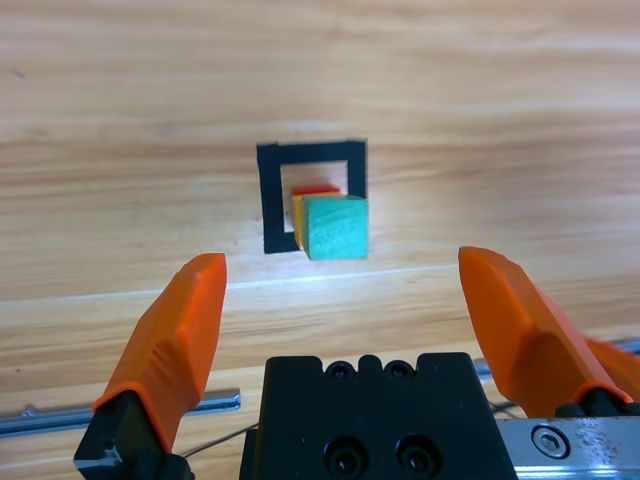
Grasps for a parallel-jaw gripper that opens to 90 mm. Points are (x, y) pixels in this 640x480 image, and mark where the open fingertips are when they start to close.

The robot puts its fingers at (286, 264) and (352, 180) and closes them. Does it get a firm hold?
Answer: No

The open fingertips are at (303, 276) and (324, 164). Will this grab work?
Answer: Yes

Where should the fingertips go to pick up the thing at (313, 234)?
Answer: [[316, 270], [325, 173]]

